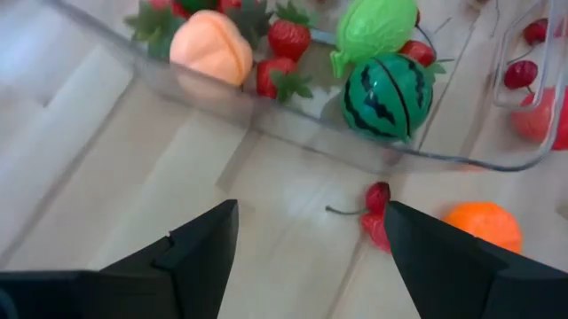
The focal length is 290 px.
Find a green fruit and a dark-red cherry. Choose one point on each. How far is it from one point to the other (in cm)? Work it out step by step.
Green fruit: pixel (373, 26), depth ≈ 20.4 cm
Dark-red cherry: pixel (377, 195), depth ≈ 21.4 cm
Offset in the image plane ≈ 12.2 cm
Depth offset = 21.4 - 20.4 = 1.0 cm
Total distance = √(offset in the image plane² + depth offset²) = √(12.2² + 1.0²) = 12.2 cm
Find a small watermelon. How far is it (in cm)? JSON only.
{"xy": [385, 97], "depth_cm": 17.7}
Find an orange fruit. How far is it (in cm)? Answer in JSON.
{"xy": [484, 225], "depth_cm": 20.2}
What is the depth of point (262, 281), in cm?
20.6
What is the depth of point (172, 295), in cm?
5.7
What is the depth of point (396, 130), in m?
0.185
